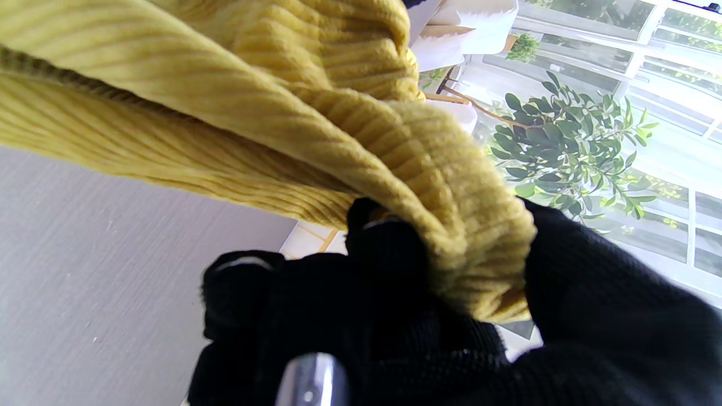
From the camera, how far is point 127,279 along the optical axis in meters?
0.30

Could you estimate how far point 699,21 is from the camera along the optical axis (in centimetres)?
62.7

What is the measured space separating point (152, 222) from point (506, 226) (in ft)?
1.07

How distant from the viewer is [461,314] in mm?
81

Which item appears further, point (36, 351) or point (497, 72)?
point (497, 72)

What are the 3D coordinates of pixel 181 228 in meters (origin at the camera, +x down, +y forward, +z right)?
(0.030, 0.328, -0.200)

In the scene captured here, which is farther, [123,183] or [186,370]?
[186,370]

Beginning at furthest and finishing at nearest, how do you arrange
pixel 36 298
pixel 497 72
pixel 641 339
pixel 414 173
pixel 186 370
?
pixel 497 72, pixel 186 370, pixel 36 298, pixel 414 173, pixel 641 339

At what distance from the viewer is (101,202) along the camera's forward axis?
242 millimetres

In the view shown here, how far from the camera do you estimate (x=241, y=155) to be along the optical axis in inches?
3.14

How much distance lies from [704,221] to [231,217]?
0.71m

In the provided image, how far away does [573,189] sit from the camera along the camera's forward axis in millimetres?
526

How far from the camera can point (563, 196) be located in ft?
1.71

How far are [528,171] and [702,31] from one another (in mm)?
506

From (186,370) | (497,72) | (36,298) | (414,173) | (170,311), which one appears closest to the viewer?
(414,173)

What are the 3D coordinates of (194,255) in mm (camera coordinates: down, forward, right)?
(66, 367, -207)

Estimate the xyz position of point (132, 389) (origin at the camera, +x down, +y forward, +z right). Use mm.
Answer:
(231, 370, -286)

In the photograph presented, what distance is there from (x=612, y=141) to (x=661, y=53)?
249 millimetres

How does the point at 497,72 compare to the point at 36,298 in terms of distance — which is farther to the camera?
the point at 497,72

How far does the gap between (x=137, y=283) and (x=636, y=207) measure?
705 mm

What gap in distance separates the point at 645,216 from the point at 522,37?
1.410ft

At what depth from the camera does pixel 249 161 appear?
8.0cm

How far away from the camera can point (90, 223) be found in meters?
0.24
